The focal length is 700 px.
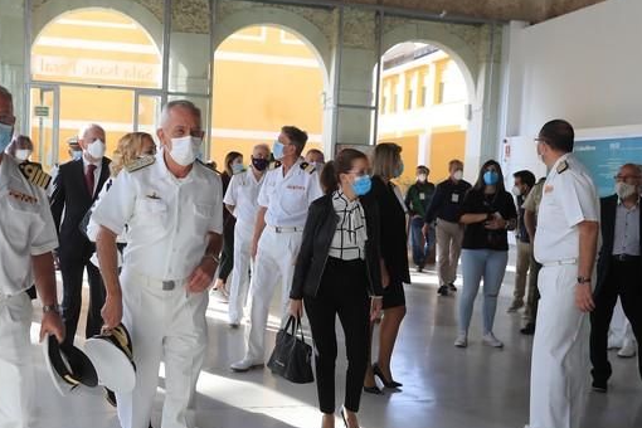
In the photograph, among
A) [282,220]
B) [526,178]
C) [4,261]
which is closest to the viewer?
[4,261]

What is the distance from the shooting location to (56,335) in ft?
8.72

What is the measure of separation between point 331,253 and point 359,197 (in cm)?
40

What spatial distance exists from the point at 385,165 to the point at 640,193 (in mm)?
2232

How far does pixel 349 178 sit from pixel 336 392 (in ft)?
5.47

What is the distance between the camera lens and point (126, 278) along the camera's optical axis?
9.74ft

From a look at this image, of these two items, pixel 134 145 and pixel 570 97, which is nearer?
pixel 134 145

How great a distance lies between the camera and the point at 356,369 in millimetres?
3792

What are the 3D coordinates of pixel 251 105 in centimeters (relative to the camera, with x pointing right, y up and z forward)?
(-256, 398, 2562)

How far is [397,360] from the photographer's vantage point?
18.6 feet

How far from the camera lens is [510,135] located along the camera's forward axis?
14846 millimetres

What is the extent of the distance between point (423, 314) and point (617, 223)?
283 centimetres

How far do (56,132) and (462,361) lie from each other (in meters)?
9.11

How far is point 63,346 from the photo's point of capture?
2.75 m

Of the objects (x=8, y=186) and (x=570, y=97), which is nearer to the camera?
(x=8, y=186)

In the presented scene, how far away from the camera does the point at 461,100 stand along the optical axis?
82.7ft

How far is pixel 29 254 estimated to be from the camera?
2.67 m

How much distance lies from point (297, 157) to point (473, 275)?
199cm

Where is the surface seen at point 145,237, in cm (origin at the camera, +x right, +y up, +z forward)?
(-74, -10, 290)

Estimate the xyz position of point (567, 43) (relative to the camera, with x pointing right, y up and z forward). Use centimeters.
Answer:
(456, 316, 1339)

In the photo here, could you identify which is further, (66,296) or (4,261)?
(66,296)

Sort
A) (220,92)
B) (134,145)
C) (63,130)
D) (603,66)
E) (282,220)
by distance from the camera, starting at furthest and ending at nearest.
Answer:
1. (220,92)
2. (63,130)
3. (603,66)
4. (282,220)
5. (134,145)

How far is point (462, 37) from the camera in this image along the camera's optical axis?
14856 mm
